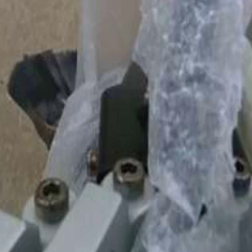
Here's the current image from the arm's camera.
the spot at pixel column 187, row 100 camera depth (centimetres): 10.3
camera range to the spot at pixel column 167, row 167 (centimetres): 10.1
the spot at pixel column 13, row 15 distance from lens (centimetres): 54.8
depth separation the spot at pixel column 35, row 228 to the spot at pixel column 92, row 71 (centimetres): 6.3
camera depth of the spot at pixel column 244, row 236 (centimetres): 10.0
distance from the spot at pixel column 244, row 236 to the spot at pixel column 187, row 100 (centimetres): 2.9
